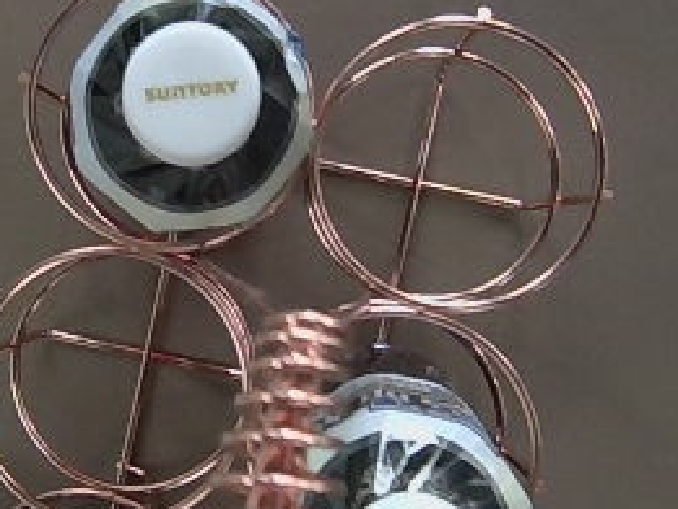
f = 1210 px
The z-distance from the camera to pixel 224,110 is 10.0 inches.
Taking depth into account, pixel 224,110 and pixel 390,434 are 3.3 inches apart.
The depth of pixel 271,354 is 11.0 inches.
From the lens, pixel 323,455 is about 10.9 inches away.
